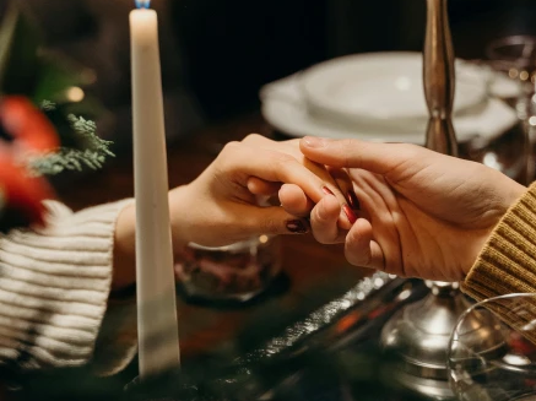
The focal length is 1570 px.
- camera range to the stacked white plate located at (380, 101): 1380 mm
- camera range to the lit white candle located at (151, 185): 745 mm
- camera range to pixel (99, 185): 1235 mm
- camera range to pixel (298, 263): 1133 mm
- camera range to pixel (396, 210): 1010 mm
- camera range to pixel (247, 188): 989 mm
